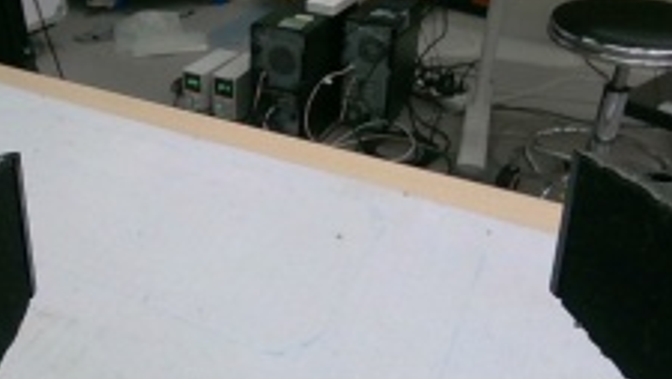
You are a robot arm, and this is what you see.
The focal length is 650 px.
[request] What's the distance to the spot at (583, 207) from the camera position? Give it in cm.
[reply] About 9.9 cm
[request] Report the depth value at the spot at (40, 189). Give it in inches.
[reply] About 20.1 in
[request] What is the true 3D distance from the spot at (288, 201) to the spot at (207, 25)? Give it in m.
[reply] About 2.454 m
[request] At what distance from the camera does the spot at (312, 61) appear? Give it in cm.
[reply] About 178.8 cm
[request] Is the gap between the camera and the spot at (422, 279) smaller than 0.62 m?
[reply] Yep
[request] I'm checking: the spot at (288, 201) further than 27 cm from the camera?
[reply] Yep
